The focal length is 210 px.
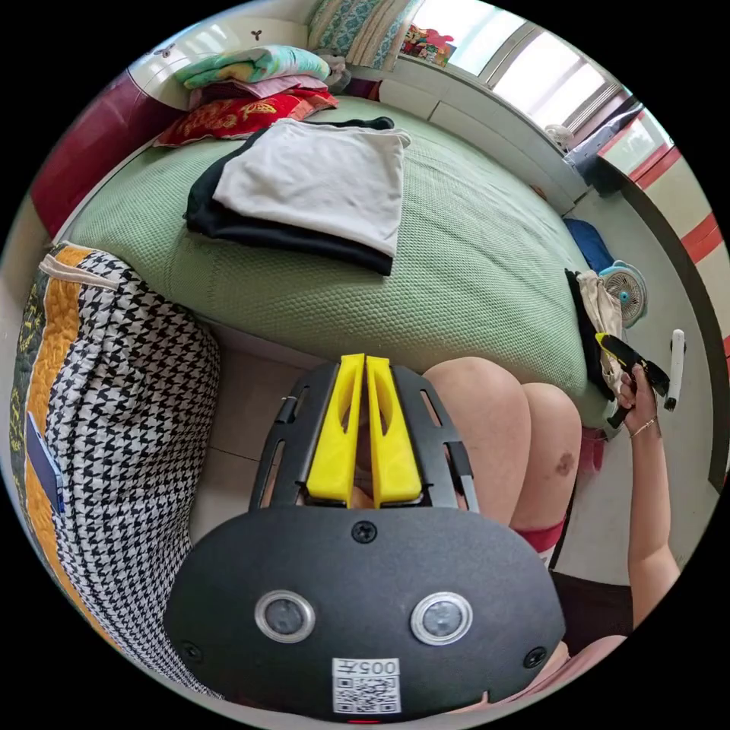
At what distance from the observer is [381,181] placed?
266 millimetres

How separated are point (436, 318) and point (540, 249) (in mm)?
577

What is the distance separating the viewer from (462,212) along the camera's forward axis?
37.8 cm

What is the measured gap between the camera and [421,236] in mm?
318

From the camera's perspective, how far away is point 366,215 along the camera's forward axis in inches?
10.13

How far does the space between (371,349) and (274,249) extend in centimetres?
18.9

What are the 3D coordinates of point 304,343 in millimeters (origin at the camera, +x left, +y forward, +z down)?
(87, 286, -36)

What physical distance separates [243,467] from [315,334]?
528mm

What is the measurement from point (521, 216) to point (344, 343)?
2.617 feet

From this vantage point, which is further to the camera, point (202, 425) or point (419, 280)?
point (202, 425)

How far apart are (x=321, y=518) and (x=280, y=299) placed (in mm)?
259

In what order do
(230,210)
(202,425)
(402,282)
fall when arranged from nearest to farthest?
(230,210) < (402,282) < (202,425)

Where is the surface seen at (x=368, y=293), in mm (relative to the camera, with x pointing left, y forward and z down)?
(-1, 273, -101)

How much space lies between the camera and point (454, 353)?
1.007ft

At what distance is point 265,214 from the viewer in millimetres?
195

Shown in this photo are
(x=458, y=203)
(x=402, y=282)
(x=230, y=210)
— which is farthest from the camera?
(x=458, y=203)

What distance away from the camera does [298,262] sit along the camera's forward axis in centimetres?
24.7

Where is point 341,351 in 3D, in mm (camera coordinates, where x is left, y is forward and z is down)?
(36, 294, -25)

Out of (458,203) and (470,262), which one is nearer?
(470,262)

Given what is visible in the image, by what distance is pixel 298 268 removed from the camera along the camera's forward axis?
9.75 inches

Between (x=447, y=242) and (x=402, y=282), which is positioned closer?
(x=402, y=282)

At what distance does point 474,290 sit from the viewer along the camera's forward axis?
0.321 m

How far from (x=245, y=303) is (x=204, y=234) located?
0.343 ft
